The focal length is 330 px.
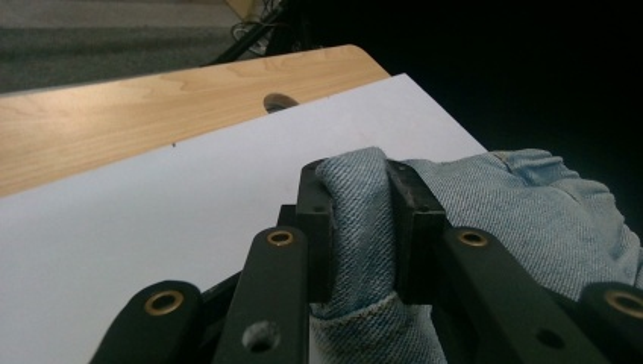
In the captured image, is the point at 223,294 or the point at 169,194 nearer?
the point at 223,294

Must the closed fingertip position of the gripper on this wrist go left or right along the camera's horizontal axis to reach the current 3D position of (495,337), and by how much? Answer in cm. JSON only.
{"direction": "right", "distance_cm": 1.7}

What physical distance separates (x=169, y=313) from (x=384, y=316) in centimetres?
5.1

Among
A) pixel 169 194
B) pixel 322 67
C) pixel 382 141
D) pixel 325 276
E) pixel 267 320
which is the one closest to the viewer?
pixel 267 320

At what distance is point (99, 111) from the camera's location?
28.2cm

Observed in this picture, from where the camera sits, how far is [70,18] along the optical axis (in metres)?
1.238

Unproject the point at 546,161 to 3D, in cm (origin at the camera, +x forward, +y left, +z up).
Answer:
(16.8, -11.6, 1.1)

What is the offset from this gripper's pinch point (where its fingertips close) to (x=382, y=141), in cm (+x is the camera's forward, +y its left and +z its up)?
(28.3, -6.3, 5.0)

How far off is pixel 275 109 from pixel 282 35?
1.216 metres

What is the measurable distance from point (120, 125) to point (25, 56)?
1.170 meters

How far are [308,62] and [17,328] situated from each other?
1.347 feet

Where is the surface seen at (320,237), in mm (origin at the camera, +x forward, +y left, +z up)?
(80, 0, -13)

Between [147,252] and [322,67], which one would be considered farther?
[322,67]

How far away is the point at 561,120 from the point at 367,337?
89.9 cm

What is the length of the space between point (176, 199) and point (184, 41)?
1.429 metres

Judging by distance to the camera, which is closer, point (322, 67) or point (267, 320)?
point (267, 320)

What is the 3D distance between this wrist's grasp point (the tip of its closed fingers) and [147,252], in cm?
16.5

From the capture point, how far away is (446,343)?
7.0cm

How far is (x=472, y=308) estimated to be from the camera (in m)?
0.057

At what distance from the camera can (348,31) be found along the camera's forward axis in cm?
128.9

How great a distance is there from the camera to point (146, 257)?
0.211 meters

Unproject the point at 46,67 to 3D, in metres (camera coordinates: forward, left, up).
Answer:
(1.073, 0.905, 0.377)

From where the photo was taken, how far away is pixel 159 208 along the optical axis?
0.234 m

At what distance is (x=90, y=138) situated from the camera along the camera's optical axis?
264mm

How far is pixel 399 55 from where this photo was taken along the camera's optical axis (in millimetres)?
1111

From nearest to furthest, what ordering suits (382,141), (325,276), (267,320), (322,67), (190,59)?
(267,320) < (325,276) < (382,141) < (322,67) < (190,59)

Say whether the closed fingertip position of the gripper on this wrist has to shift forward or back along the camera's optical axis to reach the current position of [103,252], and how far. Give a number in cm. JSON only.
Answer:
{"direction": "forward", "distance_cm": 9.0}
